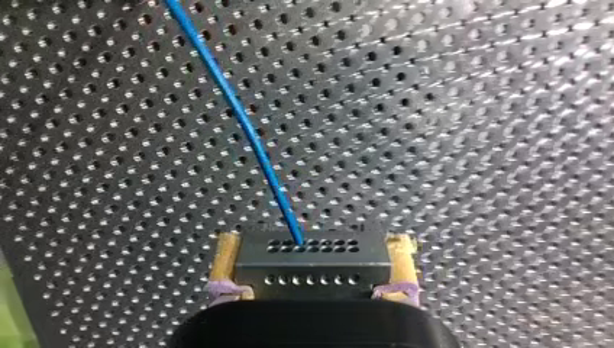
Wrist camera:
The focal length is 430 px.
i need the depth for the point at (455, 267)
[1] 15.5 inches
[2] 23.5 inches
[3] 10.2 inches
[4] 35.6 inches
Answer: 1
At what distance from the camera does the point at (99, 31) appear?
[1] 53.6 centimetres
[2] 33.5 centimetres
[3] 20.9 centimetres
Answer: 2
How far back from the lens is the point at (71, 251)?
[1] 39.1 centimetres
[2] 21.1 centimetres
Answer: 1
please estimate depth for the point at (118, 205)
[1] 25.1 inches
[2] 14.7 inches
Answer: 2
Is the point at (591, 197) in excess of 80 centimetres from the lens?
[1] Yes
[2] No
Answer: 2
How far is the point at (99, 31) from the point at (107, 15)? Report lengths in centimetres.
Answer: 1.7 centimetres
